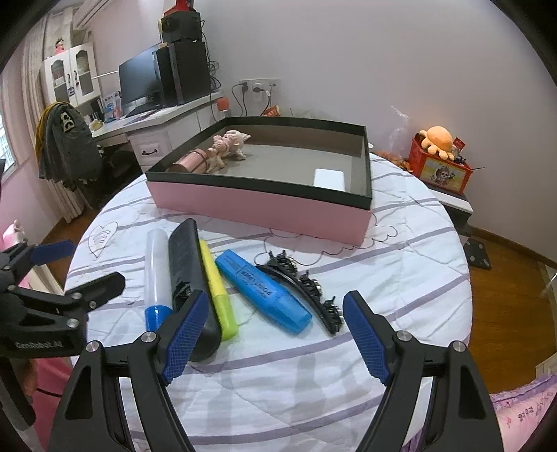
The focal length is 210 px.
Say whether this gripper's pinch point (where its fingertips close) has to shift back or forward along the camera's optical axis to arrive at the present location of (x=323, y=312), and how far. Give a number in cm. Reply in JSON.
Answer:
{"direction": "forward", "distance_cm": 2.5}

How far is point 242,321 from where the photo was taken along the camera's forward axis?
0.163 m

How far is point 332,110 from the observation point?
3.240ft

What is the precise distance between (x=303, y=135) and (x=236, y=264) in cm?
29.2

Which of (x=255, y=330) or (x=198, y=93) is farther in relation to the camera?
(x=198, y=93)

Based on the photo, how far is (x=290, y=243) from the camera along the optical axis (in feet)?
0.718

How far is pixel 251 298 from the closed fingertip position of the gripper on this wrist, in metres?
0.047

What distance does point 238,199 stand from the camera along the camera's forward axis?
22.1cm

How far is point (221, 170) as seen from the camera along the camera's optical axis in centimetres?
33.0

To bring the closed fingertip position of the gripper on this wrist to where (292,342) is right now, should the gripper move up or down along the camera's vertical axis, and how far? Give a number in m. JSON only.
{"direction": "down", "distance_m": 0.041}

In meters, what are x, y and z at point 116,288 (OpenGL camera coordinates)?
(-0.113, -0.036, -0.119)

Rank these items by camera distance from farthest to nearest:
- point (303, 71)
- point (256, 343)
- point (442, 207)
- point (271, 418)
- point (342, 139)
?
point (303, 71) → point (342, 139) → point (442, 207) → point (256, 343) → point (271, 418)

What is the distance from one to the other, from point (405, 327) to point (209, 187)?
0.769 ft

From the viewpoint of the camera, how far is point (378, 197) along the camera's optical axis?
0.264 meters

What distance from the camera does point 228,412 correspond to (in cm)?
10.8

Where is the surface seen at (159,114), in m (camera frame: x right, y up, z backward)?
(-0.548, 0.591, -0.793)

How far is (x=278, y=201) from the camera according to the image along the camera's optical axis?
0.207 meters

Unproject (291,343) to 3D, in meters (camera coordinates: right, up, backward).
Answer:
(0.013, -0.079, -0.146)

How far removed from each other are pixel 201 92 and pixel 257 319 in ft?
4.112

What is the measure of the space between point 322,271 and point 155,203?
25.1cm

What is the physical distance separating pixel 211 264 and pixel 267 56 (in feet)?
4.021

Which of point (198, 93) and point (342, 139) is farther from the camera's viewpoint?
point (198, 93)

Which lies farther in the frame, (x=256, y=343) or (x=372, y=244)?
(x=372, y=244)

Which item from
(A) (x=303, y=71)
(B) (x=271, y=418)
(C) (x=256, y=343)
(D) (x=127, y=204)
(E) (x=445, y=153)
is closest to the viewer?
(B) (x=271, y=418)

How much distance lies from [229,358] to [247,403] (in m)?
0.038

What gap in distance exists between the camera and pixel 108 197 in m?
1.192

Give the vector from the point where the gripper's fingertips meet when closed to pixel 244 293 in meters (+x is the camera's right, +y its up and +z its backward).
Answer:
(-0.026, -0.010, -0.045)
